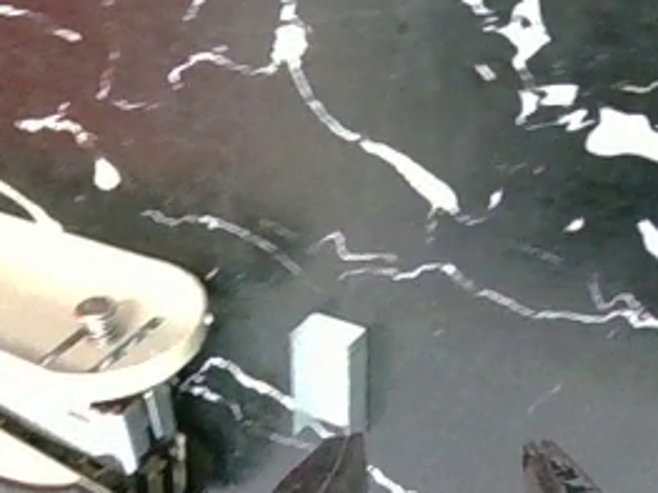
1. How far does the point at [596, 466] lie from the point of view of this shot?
17.2 cm
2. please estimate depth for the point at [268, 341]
20.4 cm
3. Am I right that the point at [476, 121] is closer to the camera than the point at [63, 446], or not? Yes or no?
yes
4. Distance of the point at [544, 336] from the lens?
16.7 cm
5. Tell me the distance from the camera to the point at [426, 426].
19.1 cm
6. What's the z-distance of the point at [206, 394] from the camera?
22.2 cm
